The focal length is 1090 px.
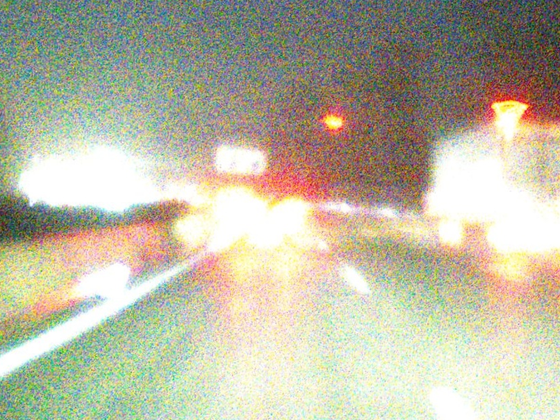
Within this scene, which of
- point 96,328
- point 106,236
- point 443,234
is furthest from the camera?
point 443,234

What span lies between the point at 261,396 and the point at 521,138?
24.1 meters

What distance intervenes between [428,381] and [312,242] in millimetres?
22347

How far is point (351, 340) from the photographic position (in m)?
12.3

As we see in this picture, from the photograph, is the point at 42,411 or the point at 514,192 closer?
the point at 42,411

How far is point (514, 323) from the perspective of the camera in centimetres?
1363

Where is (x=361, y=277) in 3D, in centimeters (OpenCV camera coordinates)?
(170, 133, 2278)

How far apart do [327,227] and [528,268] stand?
602 cm

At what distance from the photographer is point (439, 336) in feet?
42.0

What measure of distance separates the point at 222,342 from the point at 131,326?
1724mm

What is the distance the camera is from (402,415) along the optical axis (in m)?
7.90

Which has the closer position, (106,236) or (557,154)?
(106,236)

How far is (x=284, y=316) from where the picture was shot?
590 inches

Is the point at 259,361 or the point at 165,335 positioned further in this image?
the point at 165,335

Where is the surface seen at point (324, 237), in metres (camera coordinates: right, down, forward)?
(1.32, 0.77, 31.99)

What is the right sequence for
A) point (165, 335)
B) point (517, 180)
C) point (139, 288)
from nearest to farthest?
point (165, 335) → point (139, 288) → point (517, 180)

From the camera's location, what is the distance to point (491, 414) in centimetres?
797

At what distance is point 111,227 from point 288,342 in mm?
12680

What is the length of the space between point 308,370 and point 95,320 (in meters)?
5.08

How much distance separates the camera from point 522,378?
9769 millimetres

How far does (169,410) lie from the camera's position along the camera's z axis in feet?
27.4

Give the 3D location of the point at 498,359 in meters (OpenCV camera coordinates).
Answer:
(2.19, 1.43, 10.85)

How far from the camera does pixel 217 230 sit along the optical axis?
31.8m
